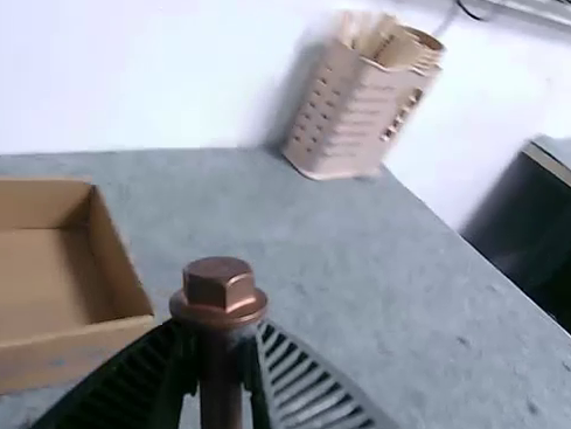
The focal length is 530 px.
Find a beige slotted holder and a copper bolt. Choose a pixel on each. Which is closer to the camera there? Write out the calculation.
Beige slotted holder: pixel (360, 101), depth ≈ 64.1 cm
Copper bolt: pixel (221, 295), depth ≈ 11.7 cm
Comparison: 11.7 < 64.1
Closer to the camera: copper bolt
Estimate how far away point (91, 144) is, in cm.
55.3
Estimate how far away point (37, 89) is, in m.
0.481
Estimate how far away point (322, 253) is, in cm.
57.8
